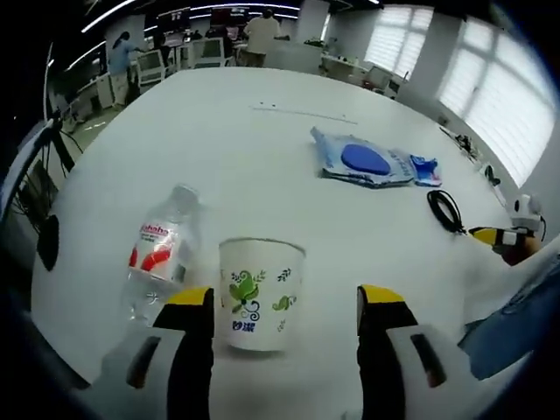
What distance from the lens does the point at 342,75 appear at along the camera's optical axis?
2.62 meters

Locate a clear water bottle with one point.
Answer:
(161, 254)

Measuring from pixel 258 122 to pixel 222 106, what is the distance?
12.9 centimetres

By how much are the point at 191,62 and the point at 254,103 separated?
8.296 ft

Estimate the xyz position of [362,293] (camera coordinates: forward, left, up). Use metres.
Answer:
(0.092, -0.045, -0.050)

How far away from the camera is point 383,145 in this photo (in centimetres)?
39.6

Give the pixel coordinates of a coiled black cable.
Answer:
(446, 211)

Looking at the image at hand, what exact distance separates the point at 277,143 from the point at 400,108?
90.6cm

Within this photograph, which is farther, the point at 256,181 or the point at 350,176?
the point at 350,176

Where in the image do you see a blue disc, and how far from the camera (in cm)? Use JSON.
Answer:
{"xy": [361, 163], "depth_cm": 30.3}

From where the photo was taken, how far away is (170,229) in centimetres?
12.9

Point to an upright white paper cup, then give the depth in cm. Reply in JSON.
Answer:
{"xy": [260, 292], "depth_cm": 11.0}

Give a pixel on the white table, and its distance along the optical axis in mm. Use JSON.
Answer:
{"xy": [220, 148], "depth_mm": 283}

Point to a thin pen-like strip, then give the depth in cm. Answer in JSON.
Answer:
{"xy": [293, 112], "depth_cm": 41.2}

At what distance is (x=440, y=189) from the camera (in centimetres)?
34.5

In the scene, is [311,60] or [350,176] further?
[311,60]

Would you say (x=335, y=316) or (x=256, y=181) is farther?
(x=256, y=181)

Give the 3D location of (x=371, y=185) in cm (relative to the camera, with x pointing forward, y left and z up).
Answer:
(28.3, -14.3, 3.7)

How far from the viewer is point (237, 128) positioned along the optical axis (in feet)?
1.08

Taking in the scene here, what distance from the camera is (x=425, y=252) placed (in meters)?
0.22

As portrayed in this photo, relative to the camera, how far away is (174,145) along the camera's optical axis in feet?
0.90

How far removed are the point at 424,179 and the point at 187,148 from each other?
1.629 ft

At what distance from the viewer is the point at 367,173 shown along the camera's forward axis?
0.29 meters
